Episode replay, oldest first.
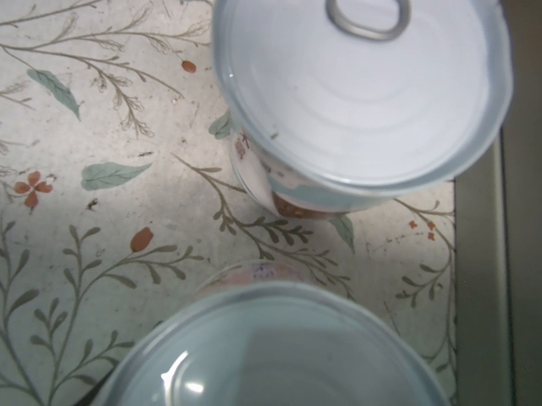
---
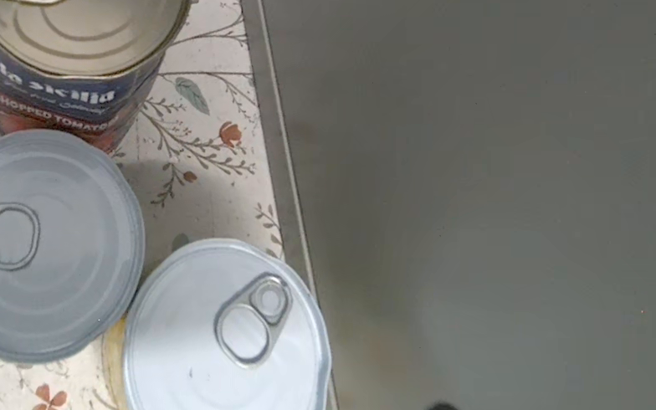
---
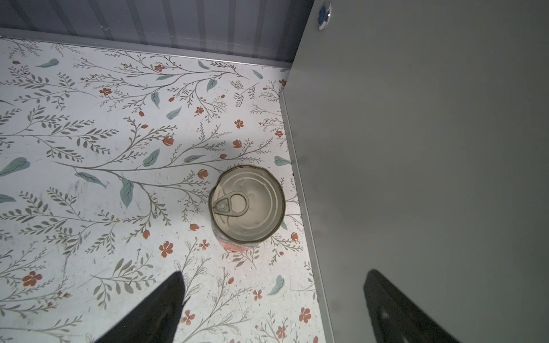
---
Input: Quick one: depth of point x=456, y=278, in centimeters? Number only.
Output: 11.6
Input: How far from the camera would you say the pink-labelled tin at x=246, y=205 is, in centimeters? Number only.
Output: 18.5
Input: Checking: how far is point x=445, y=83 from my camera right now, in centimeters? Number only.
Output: 11.3
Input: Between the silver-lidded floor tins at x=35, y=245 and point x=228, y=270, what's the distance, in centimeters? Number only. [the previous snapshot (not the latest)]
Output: 7.0
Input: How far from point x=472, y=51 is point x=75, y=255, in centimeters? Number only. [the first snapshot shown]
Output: 15.5
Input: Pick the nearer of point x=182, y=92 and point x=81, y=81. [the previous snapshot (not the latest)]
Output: point x=81, y=81
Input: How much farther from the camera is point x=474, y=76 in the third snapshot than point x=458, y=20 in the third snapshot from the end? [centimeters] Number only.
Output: 3.8
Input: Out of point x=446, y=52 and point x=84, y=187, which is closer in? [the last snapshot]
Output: point x=446, y=52
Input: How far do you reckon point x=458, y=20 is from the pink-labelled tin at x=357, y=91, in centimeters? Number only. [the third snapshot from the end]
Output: 3.4
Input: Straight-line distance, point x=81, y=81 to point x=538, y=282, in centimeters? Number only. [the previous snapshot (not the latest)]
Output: 13.4
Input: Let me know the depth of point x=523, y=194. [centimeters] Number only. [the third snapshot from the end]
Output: 10.1
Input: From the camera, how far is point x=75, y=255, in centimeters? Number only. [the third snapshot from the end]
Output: 9.7
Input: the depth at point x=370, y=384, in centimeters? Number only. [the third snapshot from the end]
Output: 6.2
